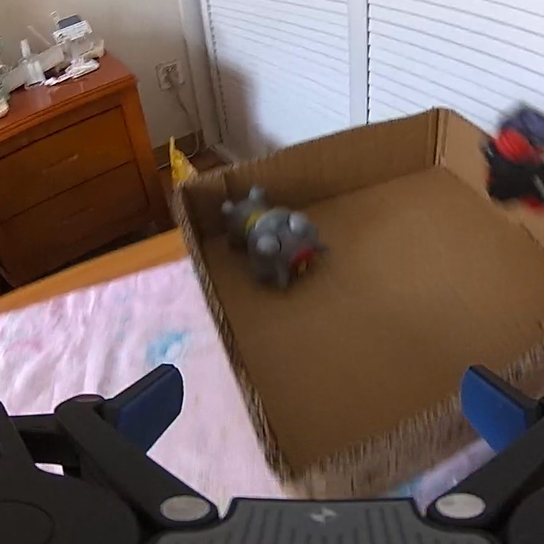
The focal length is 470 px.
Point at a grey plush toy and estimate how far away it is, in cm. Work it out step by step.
Position in the image: (281, 242)
Edges: (247, 251), (295, 211)
Size in the image = √((295 - 247)² + (251 - 211)²) = 62 px
True size ≈ 4.4 cm
Depth = focal length · true size / size in the image = 470 · 4.4 / 62 = 33.4 cm
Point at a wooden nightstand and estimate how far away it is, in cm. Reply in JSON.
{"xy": [64, 173], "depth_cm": 95.4}
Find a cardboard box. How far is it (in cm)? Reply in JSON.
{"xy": [434, 278], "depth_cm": 33.5}
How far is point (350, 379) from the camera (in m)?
0.279
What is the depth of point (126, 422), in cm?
10.3
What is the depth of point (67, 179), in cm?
96.9
